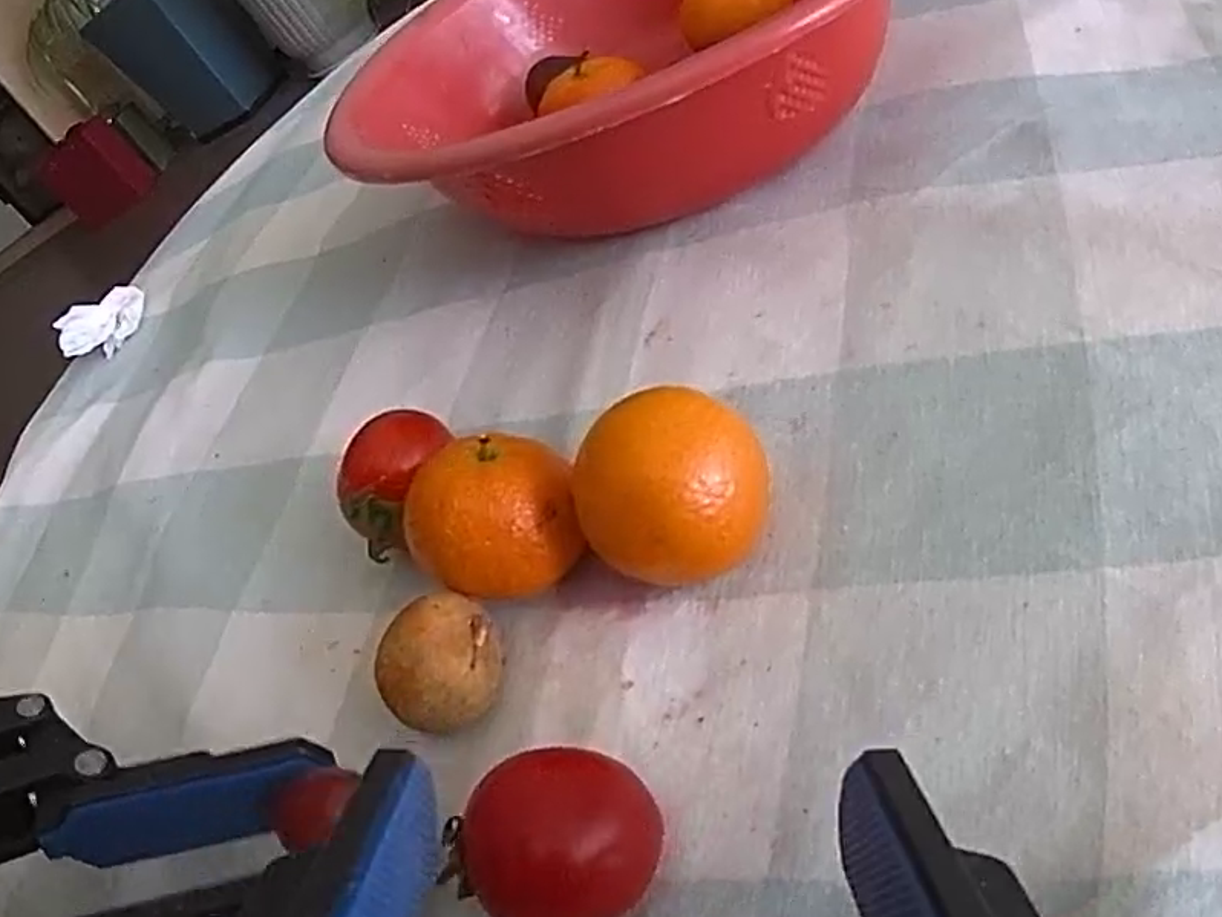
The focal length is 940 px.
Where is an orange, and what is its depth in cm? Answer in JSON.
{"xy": [673, 473], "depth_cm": 16.3}
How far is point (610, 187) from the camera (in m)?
0.221
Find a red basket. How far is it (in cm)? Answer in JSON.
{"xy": [715, 121], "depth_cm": 20.4}
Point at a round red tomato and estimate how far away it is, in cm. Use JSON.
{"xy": [553, 854], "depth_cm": 13.7}
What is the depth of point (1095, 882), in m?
0.117
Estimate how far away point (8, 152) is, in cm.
259.9
